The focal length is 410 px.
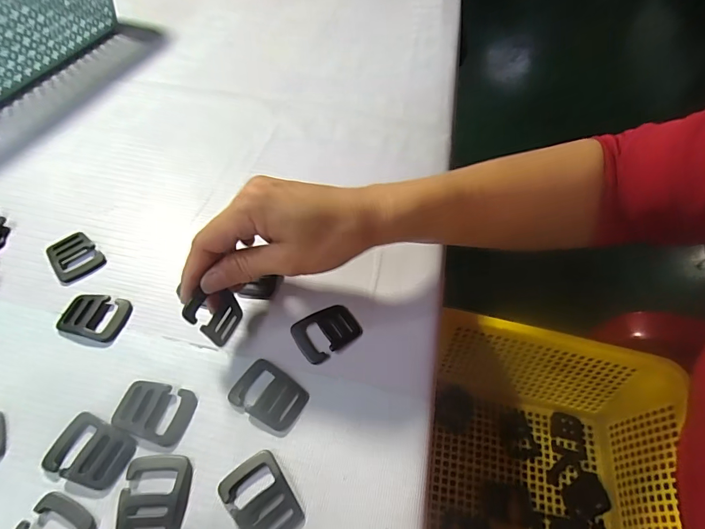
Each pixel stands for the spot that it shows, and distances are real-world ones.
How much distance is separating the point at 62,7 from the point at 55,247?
0.991ft

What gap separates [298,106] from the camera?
17.31 inches

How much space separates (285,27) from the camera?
54.2 centimetres

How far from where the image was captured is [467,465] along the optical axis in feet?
1.282

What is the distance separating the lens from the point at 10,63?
1.356 feet

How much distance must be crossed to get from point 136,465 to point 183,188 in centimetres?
22.4

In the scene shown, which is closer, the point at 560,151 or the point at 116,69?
the point at 560,151

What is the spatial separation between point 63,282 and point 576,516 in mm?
478

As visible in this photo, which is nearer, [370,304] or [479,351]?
[370,304]

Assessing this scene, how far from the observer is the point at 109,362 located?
263 millimetres

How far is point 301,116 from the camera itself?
429mm

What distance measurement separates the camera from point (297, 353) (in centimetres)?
27.2

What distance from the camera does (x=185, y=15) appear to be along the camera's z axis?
0.556 meters

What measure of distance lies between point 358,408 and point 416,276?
0.116 metres

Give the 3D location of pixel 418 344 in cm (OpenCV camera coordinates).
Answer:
(4.6, 5.5, 28.3)

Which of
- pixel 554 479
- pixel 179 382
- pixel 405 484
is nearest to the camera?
pixel 405 484

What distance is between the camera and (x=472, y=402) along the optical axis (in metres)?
0.429

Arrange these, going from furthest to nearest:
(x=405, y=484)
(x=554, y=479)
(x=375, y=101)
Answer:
(x=375, y=101) → (x=554, y=479) → (x=405, y=484)

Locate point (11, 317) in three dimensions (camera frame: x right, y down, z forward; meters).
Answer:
(-0.235, 0.037, 0.279)

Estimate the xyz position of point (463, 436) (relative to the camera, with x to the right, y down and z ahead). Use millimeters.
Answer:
(112, 173, 409)

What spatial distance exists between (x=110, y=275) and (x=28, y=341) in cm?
6.5

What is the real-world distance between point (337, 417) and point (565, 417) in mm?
300
